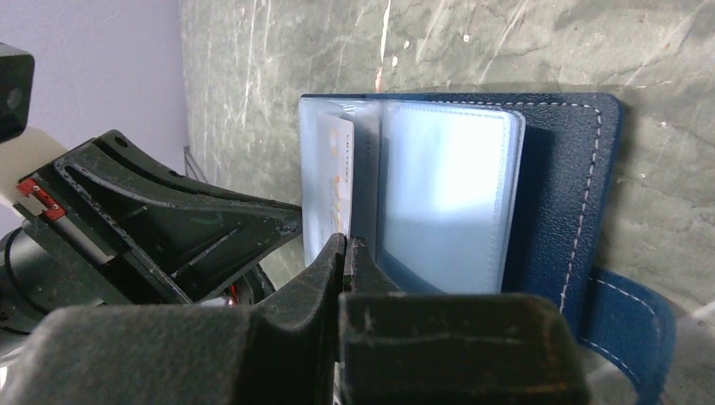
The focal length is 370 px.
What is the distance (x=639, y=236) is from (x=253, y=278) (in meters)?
0.320

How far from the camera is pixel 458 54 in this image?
0.383ft

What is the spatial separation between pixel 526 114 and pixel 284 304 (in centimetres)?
7.8

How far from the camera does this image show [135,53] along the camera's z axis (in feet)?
1.738

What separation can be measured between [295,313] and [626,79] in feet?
0.285

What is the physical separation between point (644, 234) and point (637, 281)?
1.1 cm

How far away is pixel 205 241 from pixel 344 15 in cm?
14.1

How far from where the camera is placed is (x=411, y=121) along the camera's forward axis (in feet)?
0.422

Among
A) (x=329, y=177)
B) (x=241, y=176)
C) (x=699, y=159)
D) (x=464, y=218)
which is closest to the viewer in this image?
(x=699, y=159)

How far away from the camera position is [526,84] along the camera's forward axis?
0.323 feet

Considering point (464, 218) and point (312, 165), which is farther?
point (312, 165)

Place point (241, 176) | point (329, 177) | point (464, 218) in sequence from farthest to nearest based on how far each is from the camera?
point (241, 176)
point (329, 177)
point (464, 218)

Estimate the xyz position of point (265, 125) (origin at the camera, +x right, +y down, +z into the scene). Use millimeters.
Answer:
(-69, -58, 278)

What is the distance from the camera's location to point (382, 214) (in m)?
0.153

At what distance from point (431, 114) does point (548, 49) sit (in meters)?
0.038

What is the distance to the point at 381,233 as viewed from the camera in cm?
15.5

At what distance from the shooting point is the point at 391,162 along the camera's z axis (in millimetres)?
142

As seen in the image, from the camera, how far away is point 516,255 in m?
0.106

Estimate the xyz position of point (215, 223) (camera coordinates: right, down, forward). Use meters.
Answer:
(-0.080, 0.012, 0.207)

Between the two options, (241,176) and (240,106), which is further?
(241,176)

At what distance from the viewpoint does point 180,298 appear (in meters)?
0.204

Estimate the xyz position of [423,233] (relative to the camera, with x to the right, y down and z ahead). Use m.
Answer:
(0.023, 0.011, 0.130)
